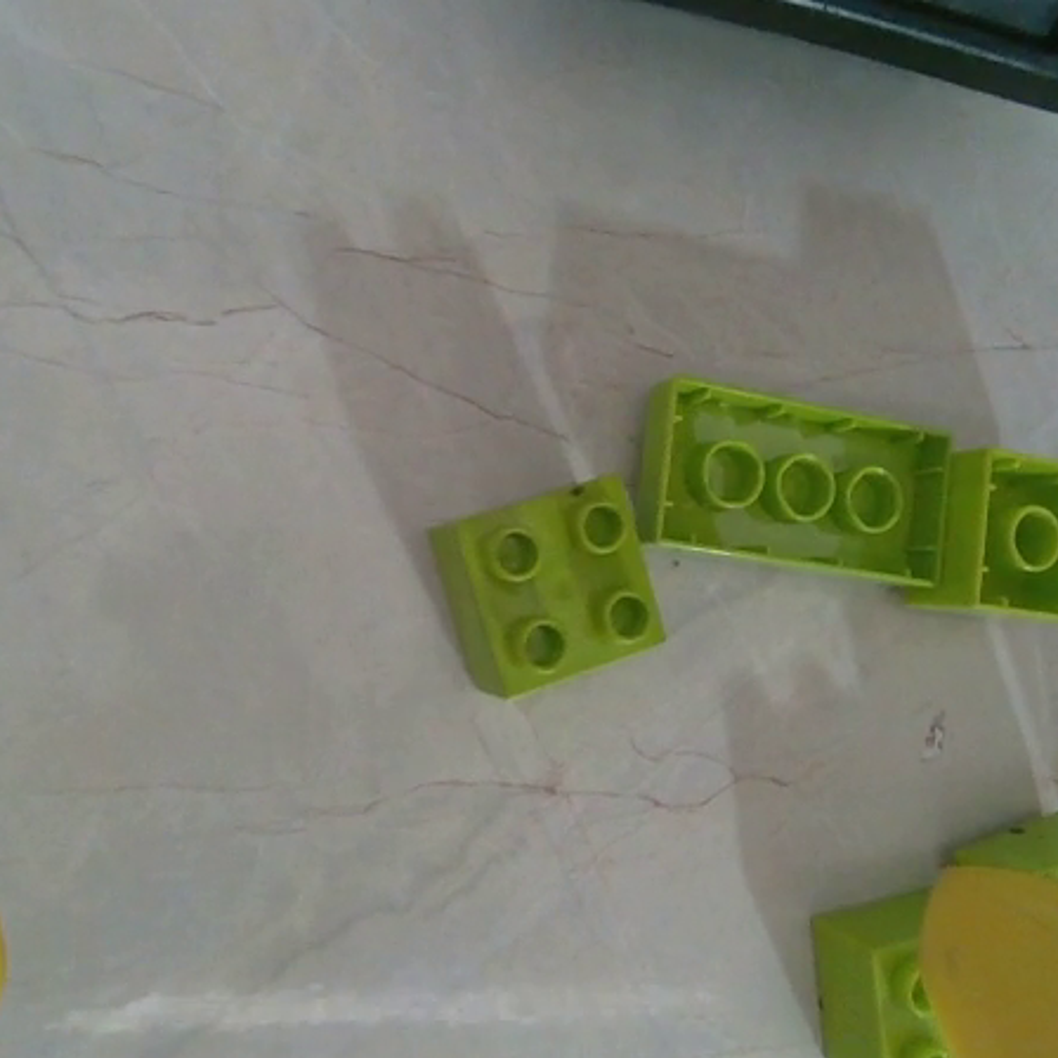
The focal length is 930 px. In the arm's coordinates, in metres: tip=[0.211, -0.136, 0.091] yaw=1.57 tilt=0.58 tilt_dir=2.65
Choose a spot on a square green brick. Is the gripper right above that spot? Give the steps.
Square green brick: at (549, 586)
Where the gripper would land: (329, 788)
Offset right in the image: about 0.034 m
Offset up in the image: about 0.035 m
Image right, in the arm's axes = (cos(yaw), sin(yaw)) = (cos(1.57), sin(1.57)) = (0.001, 1.000)
Image up, in the arm's axes = (-sin(yaw), cos(yaw)) = (-1.000, 0.001)
Move = offset right * image right + offset up * image up = 0.034 * (0.001, 1.000) + 0.035 * (-1.000, 0.001) = (-0.035, 0.034) m
Target = tip + move = (0.211, -0.136) + (-0.035, 0.034) = (0.176, -0.102) m
Length of the move = sqrt((-0.035)^2 + 0.034^2) = 0.049 m
Lined up (within 0.02 m)? 0.049 >= 0.02, so no
